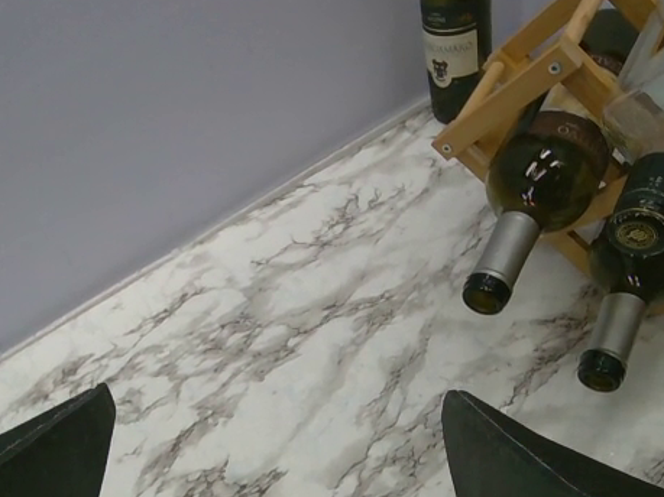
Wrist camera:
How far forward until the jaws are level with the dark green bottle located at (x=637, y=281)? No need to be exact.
204 millimeters
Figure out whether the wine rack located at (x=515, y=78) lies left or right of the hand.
right
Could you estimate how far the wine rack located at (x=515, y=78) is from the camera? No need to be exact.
367 millimeters
